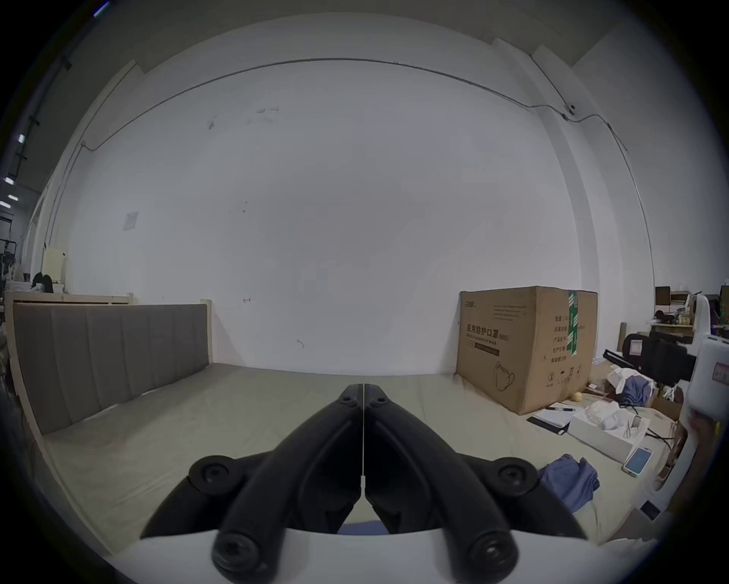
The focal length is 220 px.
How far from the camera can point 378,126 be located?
1.23 meters

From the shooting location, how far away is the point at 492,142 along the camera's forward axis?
1.29m

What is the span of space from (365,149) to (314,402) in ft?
4.77

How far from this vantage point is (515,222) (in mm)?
1269

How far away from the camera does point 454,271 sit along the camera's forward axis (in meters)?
1.23

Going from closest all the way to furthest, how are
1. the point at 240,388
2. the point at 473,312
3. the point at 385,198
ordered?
the point at 240,388 → the point at 473,312 → the point at 385,198

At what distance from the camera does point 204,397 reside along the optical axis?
24.99 inches

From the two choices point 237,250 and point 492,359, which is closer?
point 492,359

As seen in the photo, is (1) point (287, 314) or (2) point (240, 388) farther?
(1) point (287, 314)

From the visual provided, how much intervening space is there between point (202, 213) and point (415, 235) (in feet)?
4.62

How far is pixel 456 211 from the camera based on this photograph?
1.24m

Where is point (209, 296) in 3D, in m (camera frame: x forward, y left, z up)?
(1.111, 0.962, -0.022)

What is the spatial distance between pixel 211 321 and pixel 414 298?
4.041 feet

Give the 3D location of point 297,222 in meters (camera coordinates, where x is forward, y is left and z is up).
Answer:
(1.170, 0.389, 0.409)

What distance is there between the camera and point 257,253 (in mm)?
1146

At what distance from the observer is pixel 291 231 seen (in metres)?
1.17

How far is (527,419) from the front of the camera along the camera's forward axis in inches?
21.67

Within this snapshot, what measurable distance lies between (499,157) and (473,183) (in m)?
0.46

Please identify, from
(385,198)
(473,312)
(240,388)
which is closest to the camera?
(240,388)

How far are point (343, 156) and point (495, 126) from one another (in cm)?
142.2

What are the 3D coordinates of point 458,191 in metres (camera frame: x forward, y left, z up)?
(1.245, -0.619, 0.675)

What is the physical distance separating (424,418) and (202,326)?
1.21 metres

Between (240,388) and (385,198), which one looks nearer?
(240,388)
